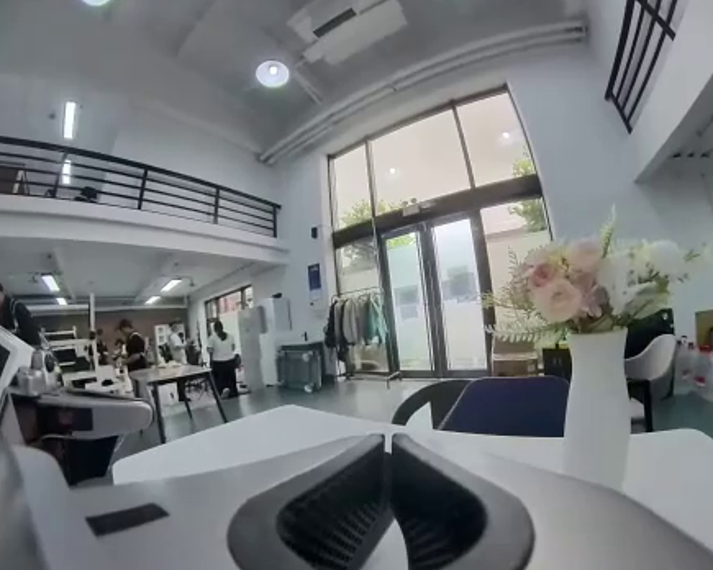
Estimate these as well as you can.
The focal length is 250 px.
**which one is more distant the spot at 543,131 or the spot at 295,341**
spot at 295,341

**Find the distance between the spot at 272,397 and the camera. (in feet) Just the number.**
12.1

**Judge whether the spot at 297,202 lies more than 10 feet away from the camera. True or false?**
True

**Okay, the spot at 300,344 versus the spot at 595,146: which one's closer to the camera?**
spot at 595,146

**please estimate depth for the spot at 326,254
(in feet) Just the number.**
14.7

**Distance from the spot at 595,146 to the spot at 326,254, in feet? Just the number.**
14.4

